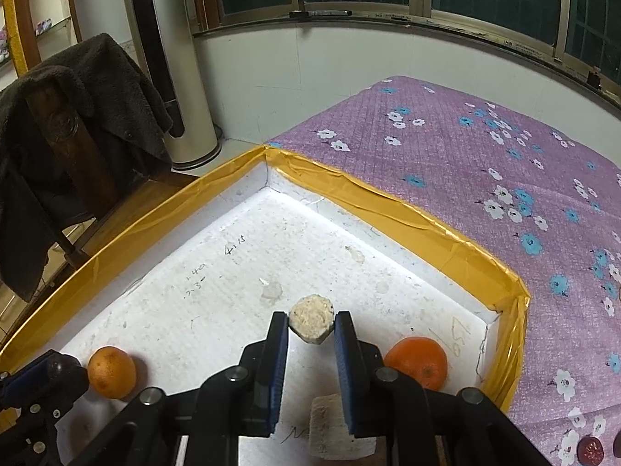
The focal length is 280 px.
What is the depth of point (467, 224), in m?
0.209
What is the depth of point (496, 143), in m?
0.289
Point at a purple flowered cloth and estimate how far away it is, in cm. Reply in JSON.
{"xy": [518, 167], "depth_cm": 26.2}
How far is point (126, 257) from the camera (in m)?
0.159
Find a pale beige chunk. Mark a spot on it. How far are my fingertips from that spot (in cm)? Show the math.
Where the fingertips would meet: at (311, 328), depth ≈ 12.9 cm
Pale beige chunk: at (310, 319), depth ≈ 11.5 cm
Forward = object depth − fingertip depth = 11.5 − 12.9 = -1.4 cm
Right of the fingertips ≈ 0.0 cm
Down from the fingertips ≈ -0.8 cm
Total distance = √(forward² + right² + down²) = √((-1.4)² + 0.0² + (-0.8)²) = 1.6 cm
